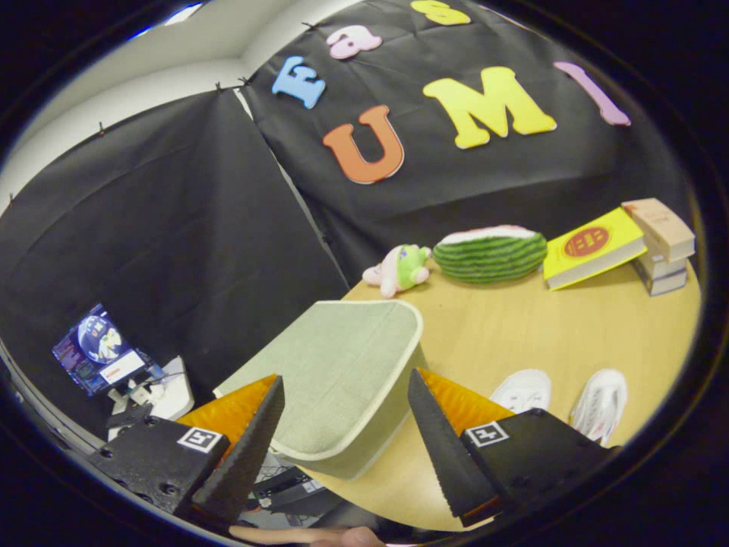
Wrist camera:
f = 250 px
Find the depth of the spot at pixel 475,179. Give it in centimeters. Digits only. 67.1
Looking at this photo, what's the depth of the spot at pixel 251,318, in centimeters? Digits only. 104.2
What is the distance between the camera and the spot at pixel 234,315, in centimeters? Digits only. 100.0
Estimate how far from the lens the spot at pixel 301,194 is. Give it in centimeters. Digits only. 109.9
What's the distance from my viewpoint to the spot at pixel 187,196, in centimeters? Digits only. 83.2
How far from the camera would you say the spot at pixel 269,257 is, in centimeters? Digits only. 107.2
